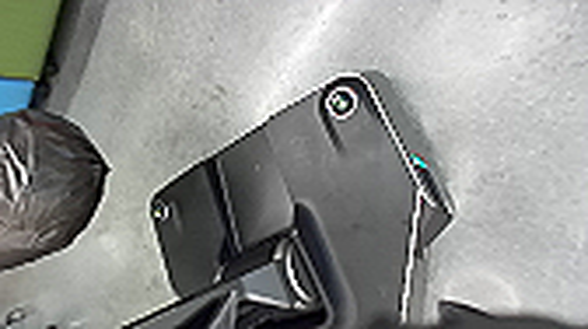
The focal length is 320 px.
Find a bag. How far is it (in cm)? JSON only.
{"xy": [47, 187], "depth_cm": 51.3}
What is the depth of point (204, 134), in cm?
109.2
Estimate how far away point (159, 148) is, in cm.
120.3
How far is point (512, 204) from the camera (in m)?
0.697
